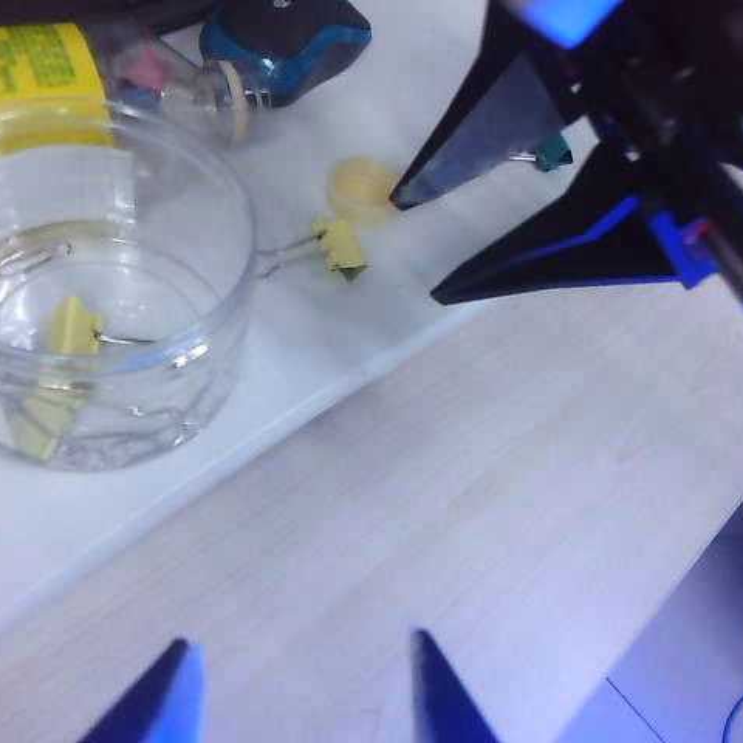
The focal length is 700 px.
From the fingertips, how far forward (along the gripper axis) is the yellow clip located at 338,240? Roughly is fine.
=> About 22 centimeters.
